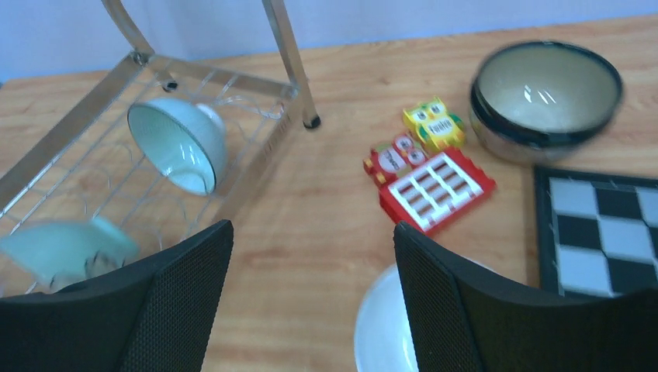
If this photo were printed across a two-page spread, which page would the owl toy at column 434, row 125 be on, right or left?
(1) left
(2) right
2
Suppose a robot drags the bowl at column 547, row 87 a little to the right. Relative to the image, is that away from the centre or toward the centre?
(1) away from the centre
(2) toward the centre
1
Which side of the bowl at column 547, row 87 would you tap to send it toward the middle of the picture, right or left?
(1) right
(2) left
1
